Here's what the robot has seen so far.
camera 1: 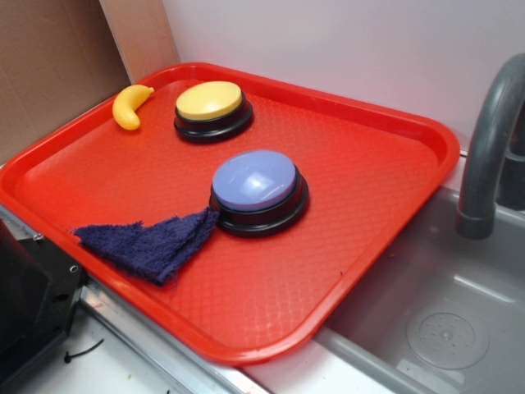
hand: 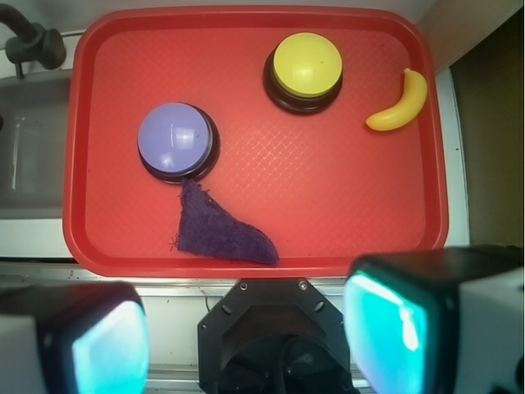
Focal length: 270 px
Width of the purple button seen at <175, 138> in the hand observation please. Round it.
7cm

